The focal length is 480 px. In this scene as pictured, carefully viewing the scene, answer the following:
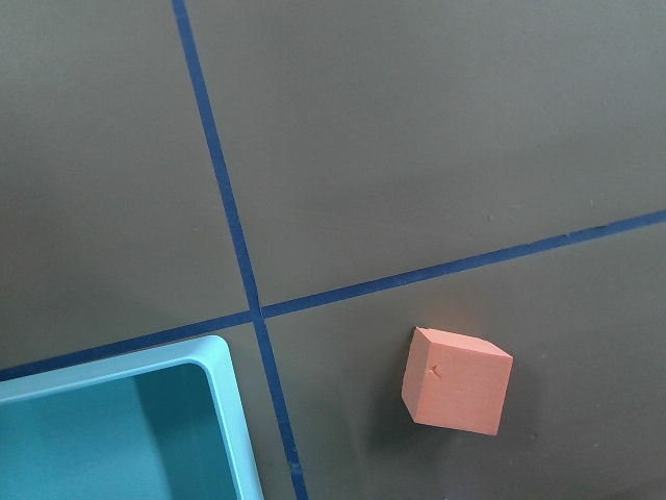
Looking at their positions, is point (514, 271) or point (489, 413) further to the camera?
point (514, 271)

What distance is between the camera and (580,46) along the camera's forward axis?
0.401m

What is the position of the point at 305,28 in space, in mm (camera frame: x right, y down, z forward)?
(-22, -179, 387)

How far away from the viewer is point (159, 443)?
40.1cm

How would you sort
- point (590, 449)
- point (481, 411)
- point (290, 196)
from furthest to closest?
point (590, 449)
point (290, 196)
point (481, 411)

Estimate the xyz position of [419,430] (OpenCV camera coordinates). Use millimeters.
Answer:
(74, 152, 415)

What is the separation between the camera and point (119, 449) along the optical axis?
0.399 m

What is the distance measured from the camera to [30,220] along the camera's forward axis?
385 millimetres

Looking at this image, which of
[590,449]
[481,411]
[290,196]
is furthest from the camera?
[590,449]

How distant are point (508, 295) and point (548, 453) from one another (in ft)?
0.478

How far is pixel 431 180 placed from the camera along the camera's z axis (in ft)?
1.318

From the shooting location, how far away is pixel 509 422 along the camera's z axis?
419 millimetres

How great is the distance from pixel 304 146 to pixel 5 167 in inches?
9.33

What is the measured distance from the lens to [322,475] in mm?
413

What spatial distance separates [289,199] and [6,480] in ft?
1.077

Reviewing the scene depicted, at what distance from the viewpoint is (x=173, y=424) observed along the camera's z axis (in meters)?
0.400

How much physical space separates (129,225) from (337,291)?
0.177m

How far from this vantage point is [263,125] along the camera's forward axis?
0.391 meters

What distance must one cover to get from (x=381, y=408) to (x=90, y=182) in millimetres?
302

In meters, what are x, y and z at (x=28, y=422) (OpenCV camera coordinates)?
(-0.249, 0.138, 0.393)

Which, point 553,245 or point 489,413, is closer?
point 489,413

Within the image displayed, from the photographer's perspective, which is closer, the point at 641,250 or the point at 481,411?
the point at 481,411

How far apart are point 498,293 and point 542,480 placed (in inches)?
6.77
